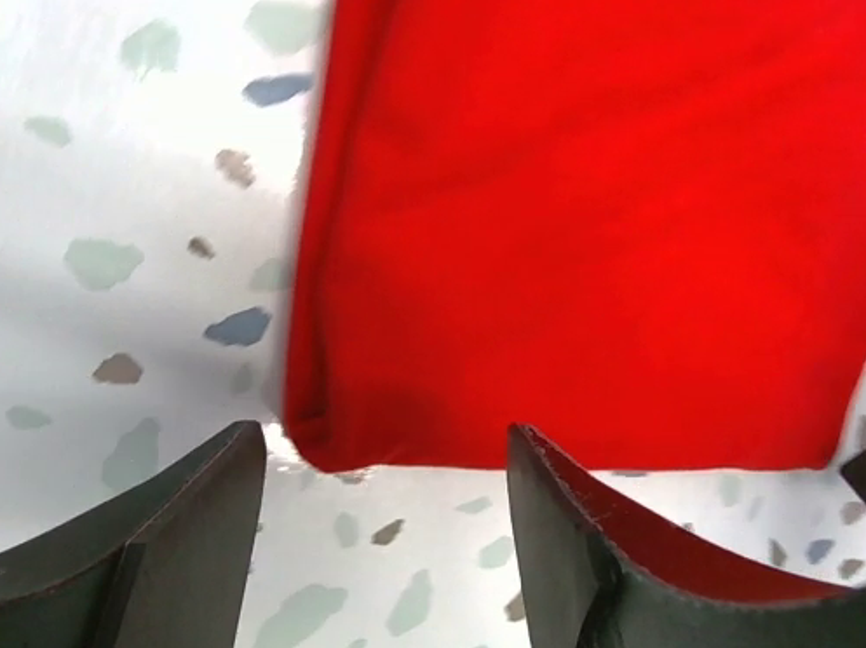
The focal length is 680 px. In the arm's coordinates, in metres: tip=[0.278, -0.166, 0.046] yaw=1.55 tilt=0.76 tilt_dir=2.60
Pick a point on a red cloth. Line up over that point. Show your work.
Red cloth: pixel (636, 141)
Spot straight below the gripper: (337, 400)
Error right in the image ≈ 0.089 m
Error up in the image ≈ 0.067 m
Image right, in the arm's axes = (cos(yaw), sin(yaw)) = (cos(1.55), sin(1.55)) = (0.021, 1.000)
Image up, in the arm's axes = (-sin(yaw), cos(yaw)) = (-1.000, 0.021)
Move = error right · image right + error up · image up = 0.089 · (0.021, 1.000) + 0.067 · (-1.000, 0.021) = (-0.065, 0.090) m
Target = tip + move = (0.278, -0.166) + (-0.065, 0.090) = (0.213, -0.076) m
Length of the move = √((-0.065)² + 0.090²) = 0.111 m
Lined up to begin with (within 0.02 m)? 0.111 ≥ 0.02, so no
